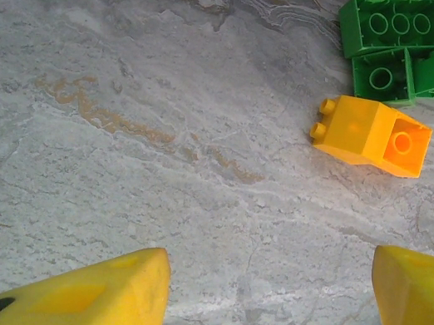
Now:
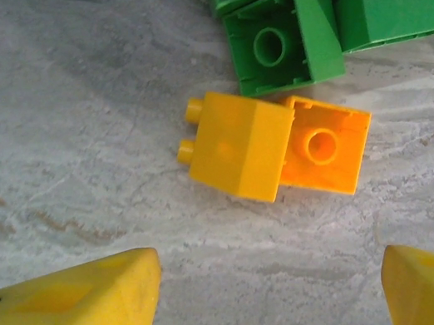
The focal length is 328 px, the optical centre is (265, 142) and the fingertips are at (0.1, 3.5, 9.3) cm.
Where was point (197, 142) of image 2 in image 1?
[332, 123]
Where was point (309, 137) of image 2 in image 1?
[396, 135]
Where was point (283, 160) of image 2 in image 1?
[387, 141]
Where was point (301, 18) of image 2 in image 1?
[406, 65]
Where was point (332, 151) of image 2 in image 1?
[408, 148]
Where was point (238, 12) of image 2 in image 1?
[364, 56]
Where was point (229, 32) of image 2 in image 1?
[354, 66]
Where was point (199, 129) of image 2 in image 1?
[335, 115]
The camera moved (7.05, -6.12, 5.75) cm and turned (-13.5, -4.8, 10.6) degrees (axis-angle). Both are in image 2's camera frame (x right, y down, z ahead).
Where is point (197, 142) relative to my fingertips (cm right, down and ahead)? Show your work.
Match in image 1: (332, 123)
Lens distortion: small
Without the rotation = (332, 123) rotated by (13.5, 4.8, -10.6) degrees = (353, 26)
Shift in x = 353 - 197 = 156 px
Pixels from centre = 353 - 265 = 88 px
Depth = (focal length · move right - pixels from centre · move ahead) / shift = (328 · 7.05 - 88 · 5.75) / 156 = (2312.4 - 506) / 156 = 1806.4 / 156 = 11.6 cm
Right of the camera = (x - centre x) · depth / focal length = (197 - 265) · 11.6 / 328 = -2.4 cm
Down from the camera = (y - centre y) · depth / focal length = (142 - 142) · 11.6 / 328 = 0.0 cm
Offset = (right, down, depth) - fingertips = (-2.4, 0.0, 11.6) - (0.1, 3.5, 9.3) = (-2.5, -3.5, 2.3) cm
Between the fingers? no
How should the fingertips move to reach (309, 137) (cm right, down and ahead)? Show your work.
Match in image 1: (396, 135)
Lens distortion: small
Without the rotation = (396, 135) rotated by (13.5, 4.8, -10.6) degrees = (424, 25)
Shift in x = 424 - 309 = 115 px
Pixels from centre = 424 - 265 = 159 px
Depth = (focal length · move right - pixels from centre · move ahead) / shift = (328 · 7.05 - 159 · 5.75) / 115 = (2312.4 - 914.25) / 115 = 1398.15 / 115 = 12.2 cm
Right of the camera = (x - centre x) · depth / focal length = (309 - 265) · 12.2 / 328 = 1.6 cm
Down from the camera = (y - centre y) · depth / focal length = (137 - 142) · 12.2 / 328 = -0.2 cm
Offset = (right, down, depth) - fingertips = (1.6, -0.2, 12.2) - (0.1, 3.5, 9.3) = (1.5, -3.7, 2.9) cm
Between the fingers? no
